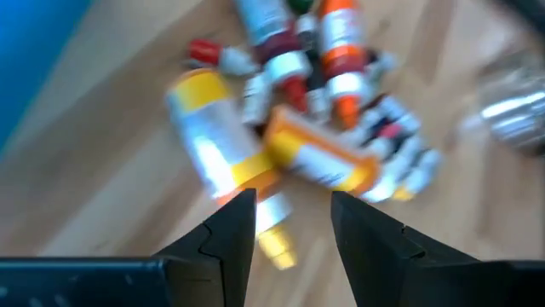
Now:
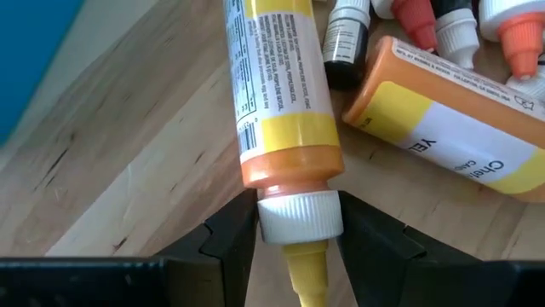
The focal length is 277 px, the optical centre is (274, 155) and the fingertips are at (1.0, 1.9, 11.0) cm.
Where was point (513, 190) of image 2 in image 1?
[348, 188]
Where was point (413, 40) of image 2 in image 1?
[294, 104]
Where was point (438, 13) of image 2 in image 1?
[307, 89]
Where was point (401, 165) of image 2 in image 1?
[290, 180]
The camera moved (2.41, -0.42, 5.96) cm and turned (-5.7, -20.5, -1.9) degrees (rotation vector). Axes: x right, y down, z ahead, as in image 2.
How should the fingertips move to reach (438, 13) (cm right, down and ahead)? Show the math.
In image 1: (307, 89)
Lens distortion: small
With the camera's turn undone = (307, 89) rotated by (5.7, 20.5, 1.9) degrees = (423, 52)
Disparity in y = 52 - 13 = 39 px
Pixels from centre = 52 - 155 = -103 px
Depth = (focal length * move down - pixels from centre * move ahead) / disparity = (277 * (-0.42) - (-103) * 5.96) / 39 = (-116.34 - (-613.88)) / 39 = 497.54 / 39 = 12.8 cm
Right of the camera ≈ 7.7 cm
Down from the camera ≈ -6.7 cm
Offset = (right, down, depth) - fingertips = (7.7, -6.7, 12.8) - (1.0, 1.9, 11.0) = (6.7, -8.6, 1.8) cm
Would closing now pinch that exact spot? no
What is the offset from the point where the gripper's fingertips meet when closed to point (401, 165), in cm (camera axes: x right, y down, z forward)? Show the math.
In image 1: (290, 180)
Lens distortion: small, but the parallax is too slight for a reliable depth
Depth ≈ 11.7 cm
Right of the camera = (x - centre x) * depth / focal length = (401 - 274) * 11.7 / 277 = 5.4 cm
Down from the camera = (y - centre y) * depth / focal length = (165 - 155) * 11.7 / 277 = 0.4 cm
Offset = (right, down, depth) - fingertips = (5.4, 0.4, 11.7) - (1.0, 1.9, 11.0) = (4.4, -1.5, 0.7) cm
Would closing now pinch that exact spot? maybe
